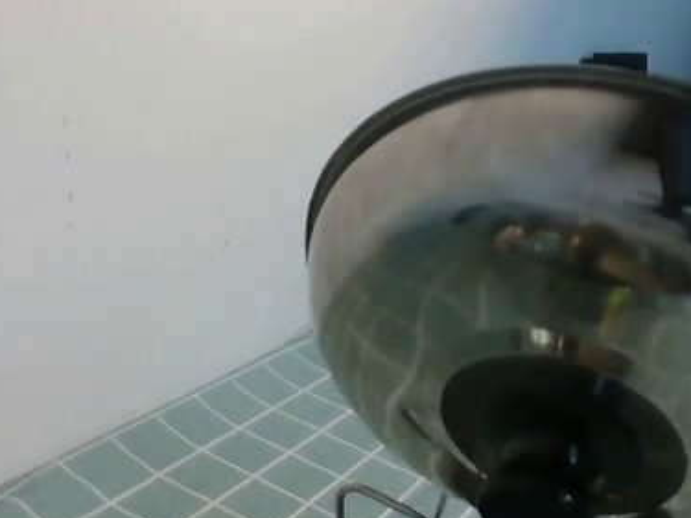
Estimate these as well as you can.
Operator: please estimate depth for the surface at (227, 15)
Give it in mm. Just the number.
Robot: 609
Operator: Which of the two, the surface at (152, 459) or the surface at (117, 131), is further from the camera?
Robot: surface at (152, 459)
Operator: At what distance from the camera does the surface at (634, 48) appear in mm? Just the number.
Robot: 1440
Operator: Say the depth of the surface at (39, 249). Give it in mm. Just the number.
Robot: 547
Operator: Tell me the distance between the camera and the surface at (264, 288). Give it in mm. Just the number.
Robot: 788
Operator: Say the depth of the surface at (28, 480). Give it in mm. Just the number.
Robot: 632
